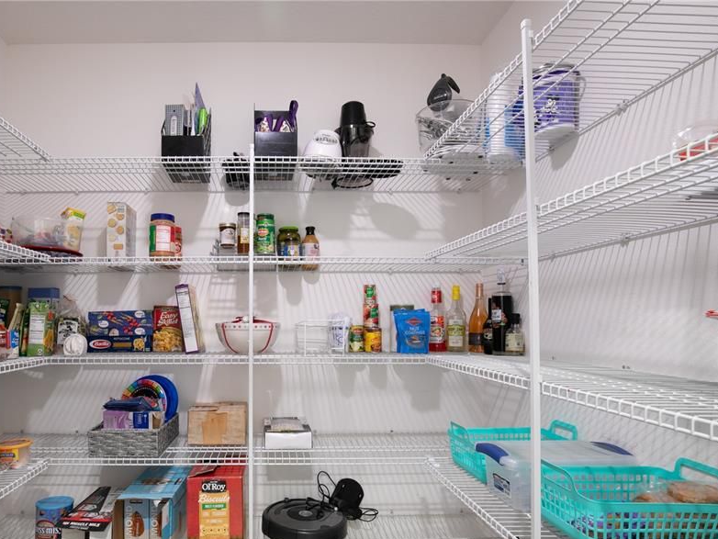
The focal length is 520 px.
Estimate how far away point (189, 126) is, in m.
1.415
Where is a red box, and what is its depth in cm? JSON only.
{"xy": [215, 512], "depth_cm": 132.5}
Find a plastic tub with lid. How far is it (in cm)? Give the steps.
Position in the image: (555, 453)
Opposite edges: (487, 473), (629, 453)
Size in pixels = sqrt((629 - 487)**2 + (473 - 453)**2) = 143 px
Physical size ~ 28.6 cm
Depth = focal length * physical size / size in pixels = 520 * 28.6 / 143 = 104.0 cm
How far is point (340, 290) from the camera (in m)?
1.591
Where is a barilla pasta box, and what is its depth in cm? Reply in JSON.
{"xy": [148, 519], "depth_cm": 130.6}
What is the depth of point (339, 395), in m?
1.584
